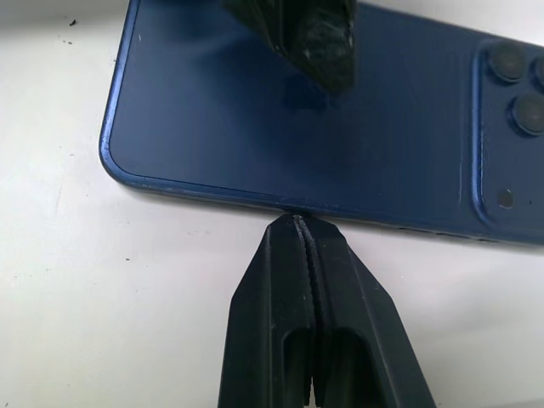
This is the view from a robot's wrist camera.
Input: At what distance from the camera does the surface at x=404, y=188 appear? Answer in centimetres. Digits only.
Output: 9.7
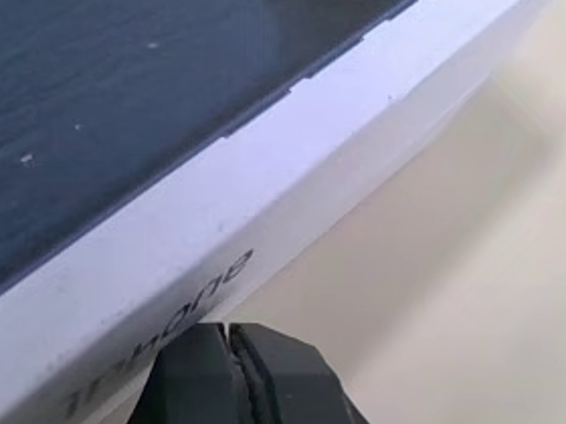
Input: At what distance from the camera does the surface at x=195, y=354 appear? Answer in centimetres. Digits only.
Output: 8.0
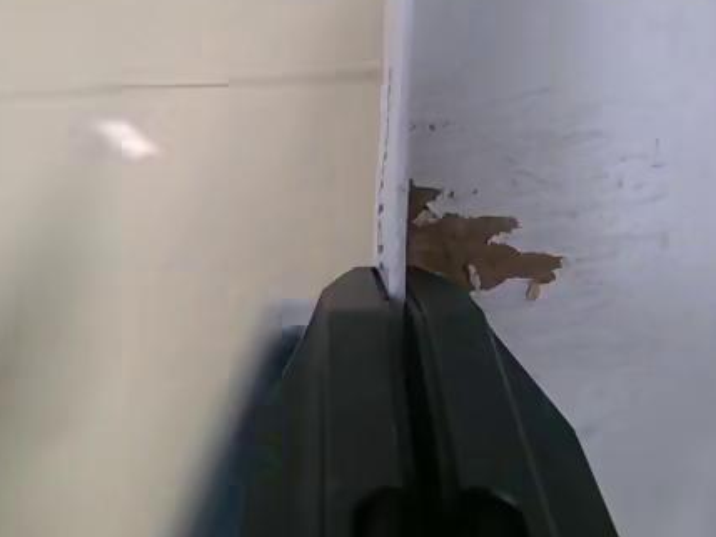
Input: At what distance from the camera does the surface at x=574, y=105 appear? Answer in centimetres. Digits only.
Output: 14.0
